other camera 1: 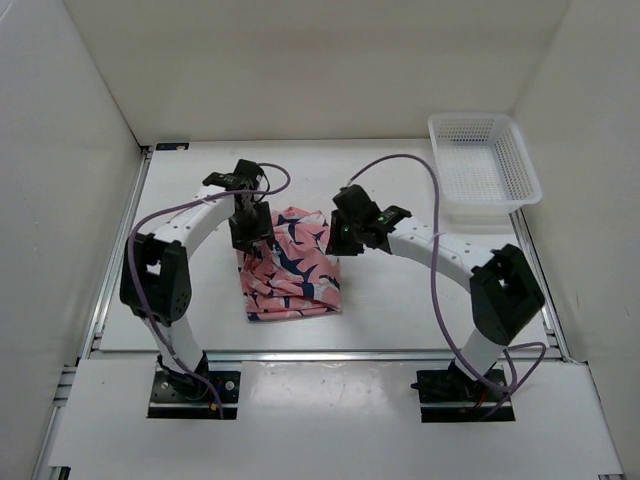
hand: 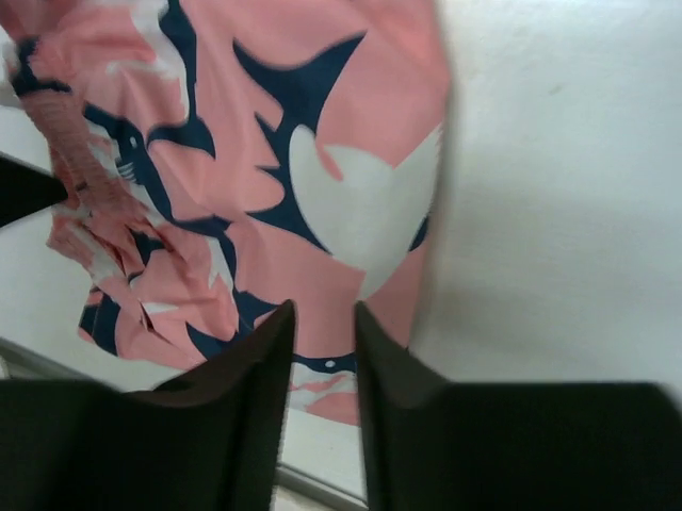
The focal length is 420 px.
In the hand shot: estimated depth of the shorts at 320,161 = 17.8 centimeters
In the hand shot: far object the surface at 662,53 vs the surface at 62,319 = the surface at 62,319
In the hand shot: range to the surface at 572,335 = 21.1 centimeters
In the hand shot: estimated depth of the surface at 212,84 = 18.0 centimeters
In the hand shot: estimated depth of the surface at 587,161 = 18.1 centimeters
